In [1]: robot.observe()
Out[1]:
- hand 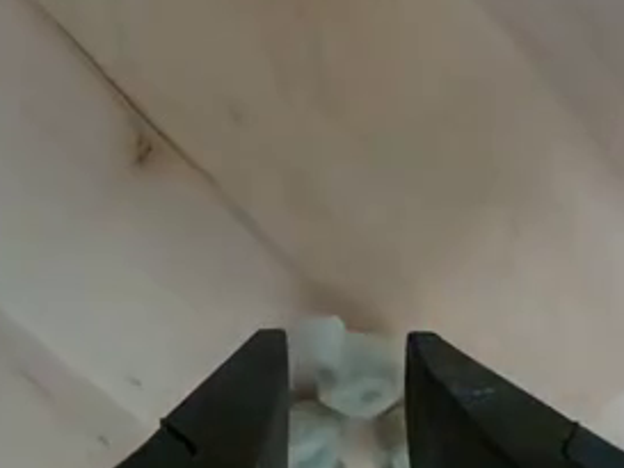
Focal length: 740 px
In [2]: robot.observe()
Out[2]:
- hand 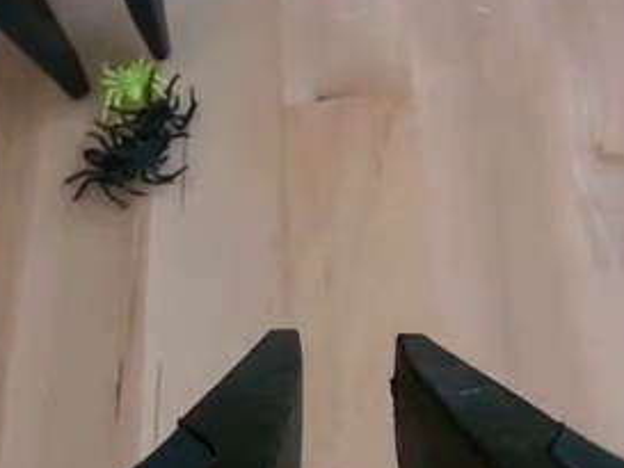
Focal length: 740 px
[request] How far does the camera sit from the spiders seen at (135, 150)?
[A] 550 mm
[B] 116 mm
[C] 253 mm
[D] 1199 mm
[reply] [C] 253 mm
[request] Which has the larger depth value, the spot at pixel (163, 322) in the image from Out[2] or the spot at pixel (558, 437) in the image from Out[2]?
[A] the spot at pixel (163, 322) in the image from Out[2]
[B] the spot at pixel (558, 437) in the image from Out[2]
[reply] [A] the spot at pixel (163, 322) in the image from Out[2]
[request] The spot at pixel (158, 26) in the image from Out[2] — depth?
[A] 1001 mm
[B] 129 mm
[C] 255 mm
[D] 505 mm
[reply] [C] 255 mm
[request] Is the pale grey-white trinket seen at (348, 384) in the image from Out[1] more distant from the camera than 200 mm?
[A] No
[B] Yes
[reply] [A] No
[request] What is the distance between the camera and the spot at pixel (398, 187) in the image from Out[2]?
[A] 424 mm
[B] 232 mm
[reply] [B] 232 mm
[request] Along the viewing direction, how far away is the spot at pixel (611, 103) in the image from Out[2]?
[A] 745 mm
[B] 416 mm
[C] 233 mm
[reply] [C] 233 mm
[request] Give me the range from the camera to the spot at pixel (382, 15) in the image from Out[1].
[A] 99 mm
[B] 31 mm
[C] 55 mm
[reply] [A] 99 mm
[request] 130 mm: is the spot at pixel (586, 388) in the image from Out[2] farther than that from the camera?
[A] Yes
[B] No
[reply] [A] Yes
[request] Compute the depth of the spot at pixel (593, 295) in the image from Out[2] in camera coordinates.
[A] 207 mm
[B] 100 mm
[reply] [A] 207 mm
